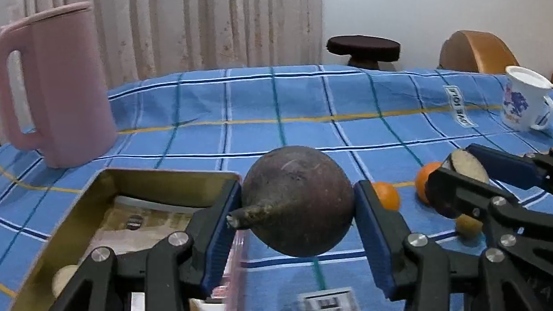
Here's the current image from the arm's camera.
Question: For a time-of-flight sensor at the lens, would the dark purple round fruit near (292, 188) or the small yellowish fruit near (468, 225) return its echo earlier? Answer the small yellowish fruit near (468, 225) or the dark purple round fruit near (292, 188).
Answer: the dark purple round fruit

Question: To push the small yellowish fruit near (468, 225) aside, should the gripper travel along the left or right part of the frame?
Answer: right

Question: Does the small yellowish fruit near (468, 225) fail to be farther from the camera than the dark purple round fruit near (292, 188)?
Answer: no

